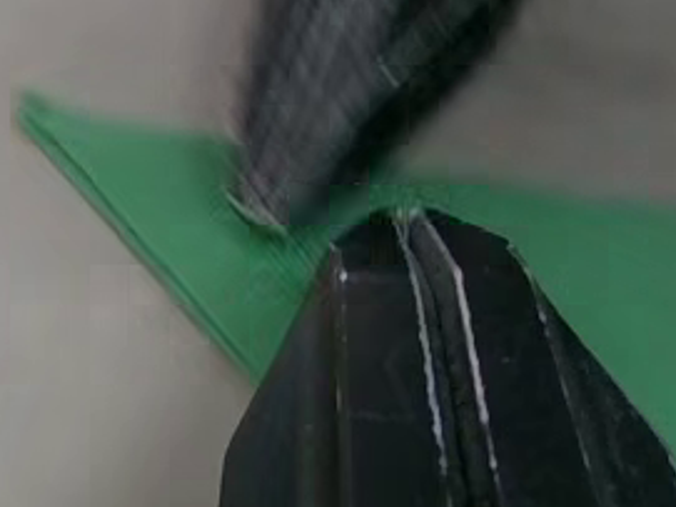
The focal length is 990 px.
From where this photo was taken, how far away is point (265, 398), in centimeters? Looks like 7.2cm.
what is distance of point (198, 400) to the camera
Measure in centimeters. It's about 10.3cm away.
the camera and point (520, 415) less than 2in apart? no
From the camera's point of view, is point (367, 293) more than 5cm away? yes
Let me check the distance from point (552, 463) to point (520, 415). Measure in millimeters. Close to 4mm.
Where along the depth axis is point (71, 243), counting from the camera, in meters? Close to 0.112m.
